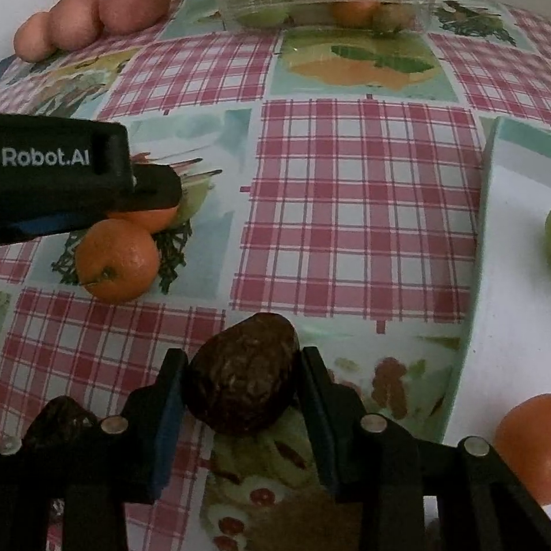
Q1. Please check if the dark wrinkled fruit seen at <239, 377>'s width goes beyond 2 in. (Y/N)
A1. N

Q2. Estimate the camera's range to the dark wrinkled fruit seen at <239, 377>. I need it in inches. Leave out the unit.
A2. 4.1

